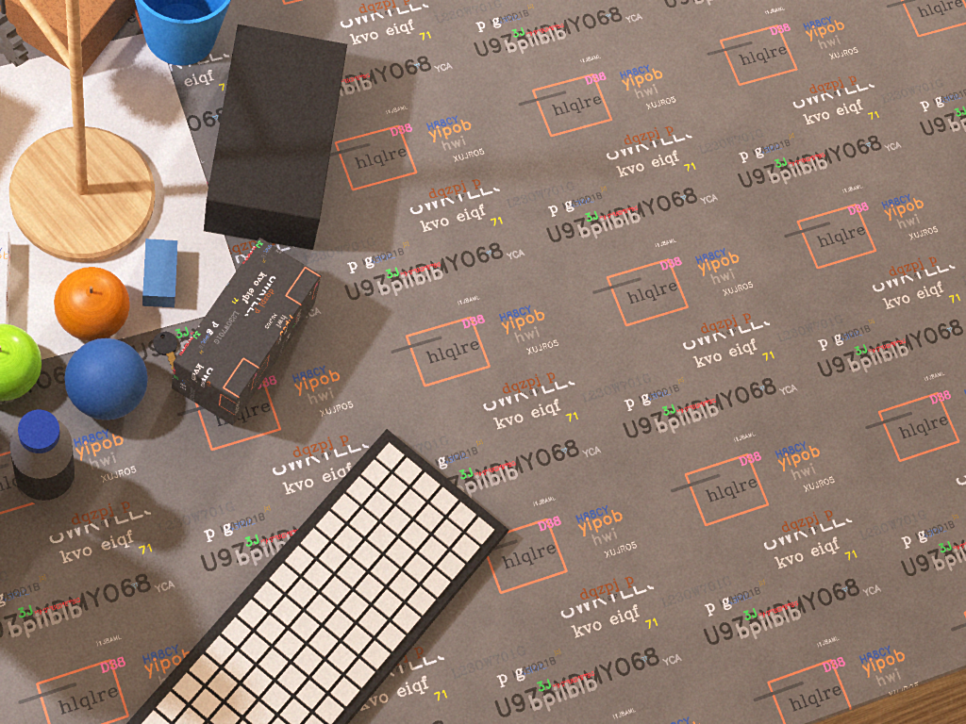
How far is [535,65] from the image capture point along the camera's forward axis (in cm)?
183.4

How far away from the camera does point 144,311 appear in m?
1.701

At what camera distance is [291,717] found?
5.241 ft

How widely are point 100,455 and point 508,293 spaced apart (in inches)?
14.53

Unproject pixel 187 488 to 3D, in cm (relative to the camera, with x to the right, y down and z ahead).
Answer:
(-23.7, 10.2, 166.0)

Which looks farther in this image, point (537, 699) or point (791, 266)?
point (791, 266)

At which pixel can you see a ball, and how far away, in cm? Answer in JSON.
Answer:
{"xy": [106, 379], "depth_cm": 161.2}

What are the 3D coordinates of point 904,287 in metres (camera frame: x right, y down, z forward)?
(0.371, -0.066, 1.822)

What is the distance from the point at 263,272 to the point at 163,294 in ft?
0.294

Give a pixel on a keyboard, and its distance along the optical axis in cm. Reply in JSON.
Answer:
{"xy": [335, 600], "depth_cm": 163.2}

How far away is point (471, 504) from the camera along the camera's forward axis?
1.679 meters

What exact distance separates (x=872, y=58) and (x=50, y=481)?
840 millimetres

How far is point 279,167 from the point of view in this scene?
1688 millimetres

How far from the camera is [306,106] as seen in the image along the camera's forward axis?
5.607 ft

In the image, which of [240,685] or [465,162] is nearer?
[240,685]

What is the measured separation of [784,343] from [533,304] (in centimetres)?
22.1

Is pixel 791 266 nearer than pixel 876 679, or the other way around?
pixel 876 679

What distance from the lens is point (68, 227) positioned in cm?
169.9

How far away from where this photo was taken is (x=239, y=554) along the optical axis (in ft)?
5.411
